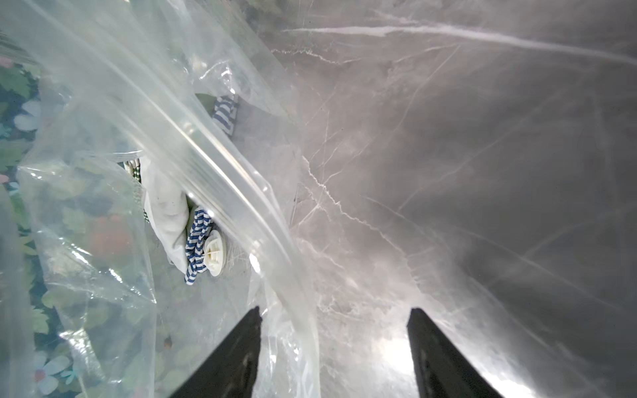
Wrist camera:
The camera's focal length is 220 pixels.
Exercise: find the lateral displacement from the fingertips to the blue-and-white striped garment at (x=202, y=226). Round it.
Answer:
left by 14 cm
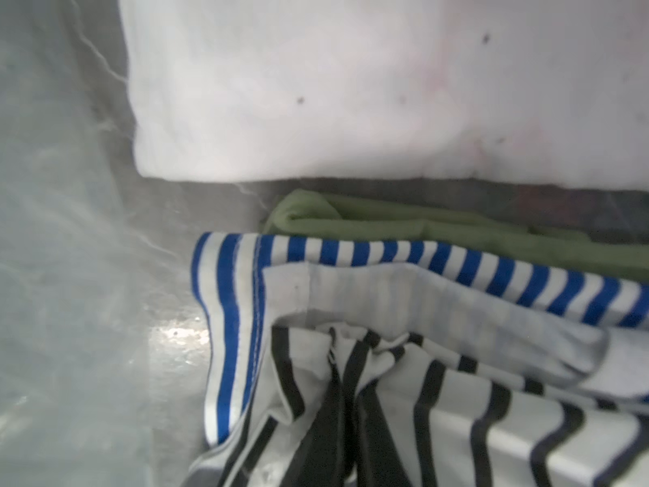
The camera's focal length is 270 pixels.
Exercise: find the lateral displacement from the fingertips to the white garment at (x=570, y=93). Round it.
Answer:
right by 7 cm
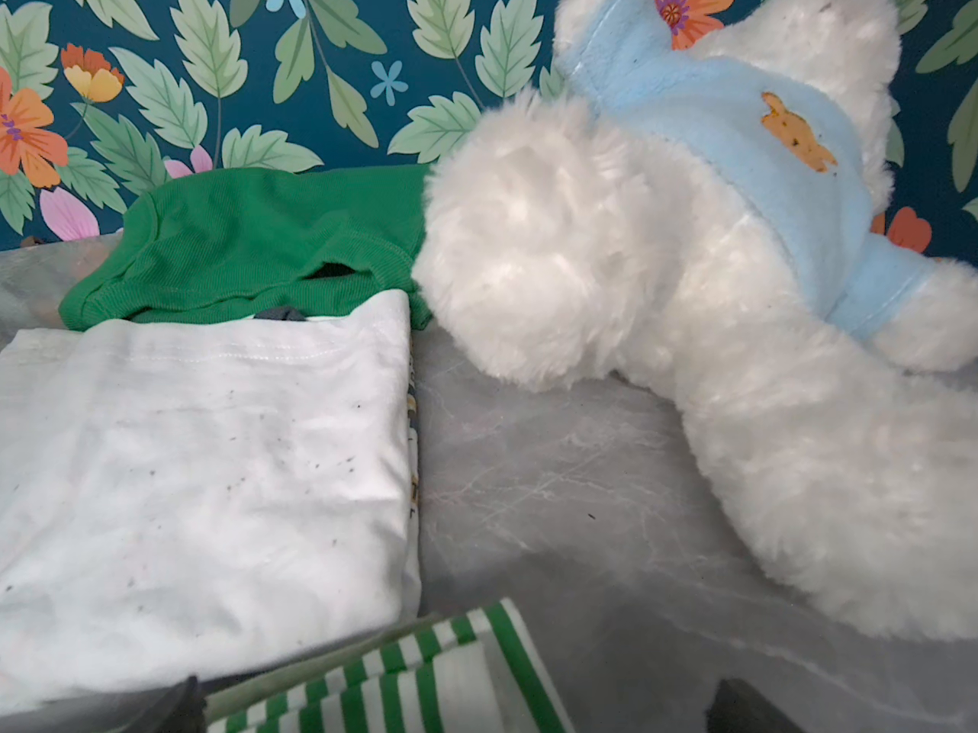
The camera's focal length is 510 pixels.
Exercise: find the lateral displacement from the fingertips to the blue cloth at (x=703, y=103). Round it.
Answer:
right by 10 cm
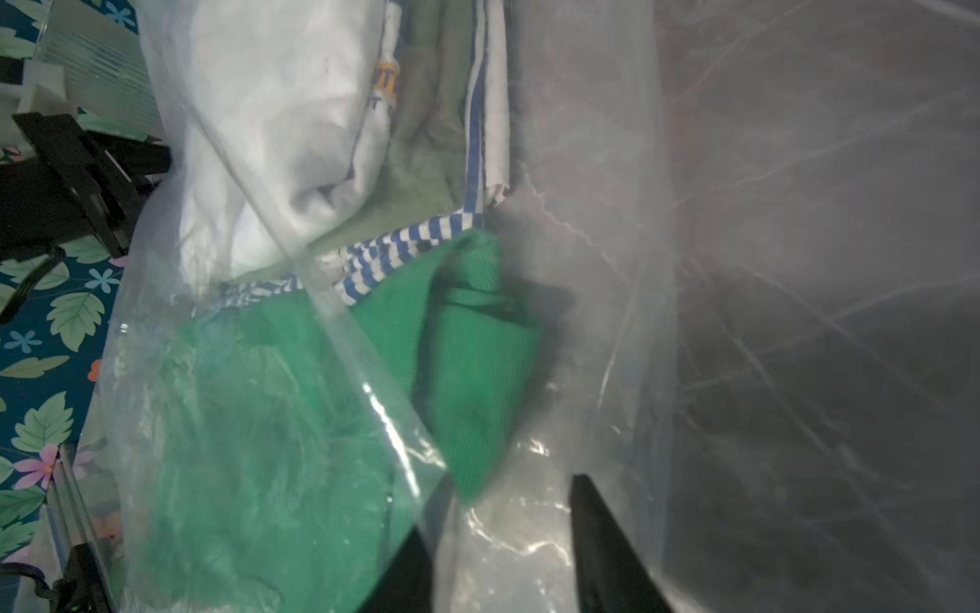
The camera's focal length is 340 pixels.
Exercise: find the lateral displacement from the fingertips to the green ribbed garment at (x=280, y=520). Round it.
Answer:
left by 11 cm
